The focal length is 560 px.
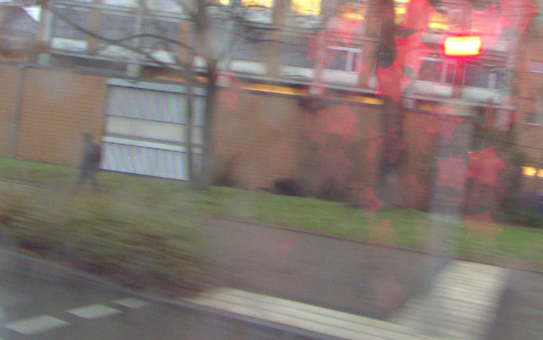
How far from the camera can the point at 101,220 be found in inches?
304

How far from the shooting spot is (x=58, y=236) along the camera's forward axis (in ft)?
24.9

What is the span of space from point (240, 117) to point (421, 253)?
18.5 metres

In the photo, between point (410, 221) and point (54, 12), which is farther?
point (410, 221)

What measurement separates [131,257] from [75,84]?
25.7m

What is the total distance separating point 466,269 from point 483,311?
2.82 metres

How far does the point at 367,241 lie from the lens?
12489mm

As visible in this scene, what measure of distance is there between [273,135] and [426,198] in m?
8.25

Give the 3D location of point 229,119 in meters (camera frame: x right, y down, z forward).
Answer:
(-2.05, -2.45, 28.95)

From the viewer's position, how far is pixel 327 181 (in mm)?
27804

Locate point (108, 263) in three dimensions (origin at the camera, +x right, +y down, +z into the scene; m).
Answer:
(-2.06, 1.16, 7.36)

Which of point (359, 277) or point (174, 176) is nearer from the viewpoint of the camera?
point (359, 277)

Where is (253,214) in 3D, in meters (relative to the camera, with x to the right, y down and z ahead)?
(-0.43, 1.13, 14.75)

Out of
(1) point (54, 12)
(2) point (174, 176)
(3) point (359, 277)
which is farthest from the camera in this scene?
(2) point (174, 176)

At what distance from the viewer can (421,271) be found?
955cm

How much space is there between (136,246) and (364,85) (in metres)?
35.1

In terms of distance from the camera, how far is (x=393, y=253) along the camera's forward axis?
11220 mm

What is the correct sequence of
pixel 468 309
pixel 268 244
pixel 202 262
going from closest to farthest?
pixel 468 309, pixel 202 262, pixel 268 244

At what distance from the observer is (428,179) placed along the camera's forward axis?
26.8m

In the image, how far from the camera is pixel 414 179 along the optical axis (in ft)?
88.1

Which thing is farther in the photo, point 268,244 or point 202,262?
point 268,244

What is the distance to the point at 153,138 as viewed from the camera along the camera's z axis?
1181 inches

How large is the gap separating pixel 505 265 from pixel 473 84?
6.35 metres
